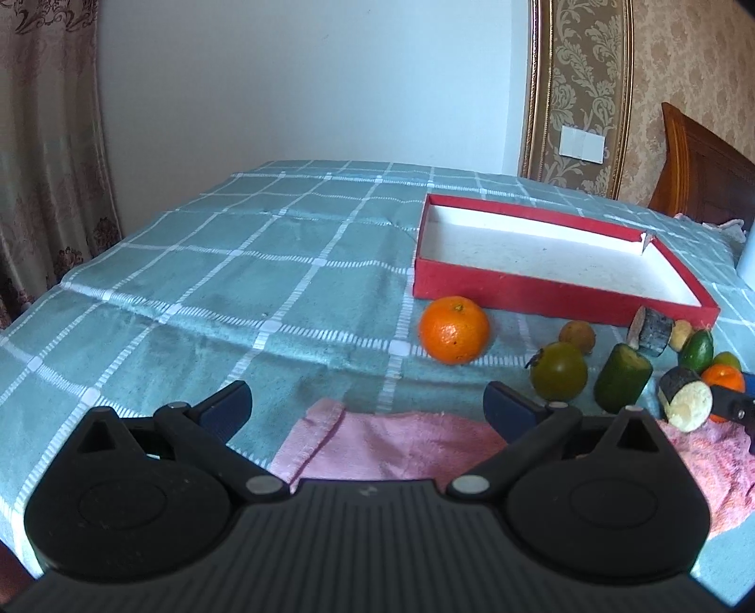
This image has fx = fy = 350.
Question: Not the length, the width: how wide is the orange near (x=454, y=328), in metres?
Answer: 0.043m

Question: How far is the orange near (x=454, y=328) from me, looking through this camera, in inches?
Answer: 7.8in

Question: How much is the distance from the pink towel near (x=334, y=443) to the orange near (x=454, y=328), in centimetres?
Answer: 9.5cm

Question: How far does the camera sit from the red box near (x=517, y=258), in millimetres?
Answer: 335mm

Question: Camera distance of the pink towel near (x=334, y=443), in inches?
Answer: 5.7in

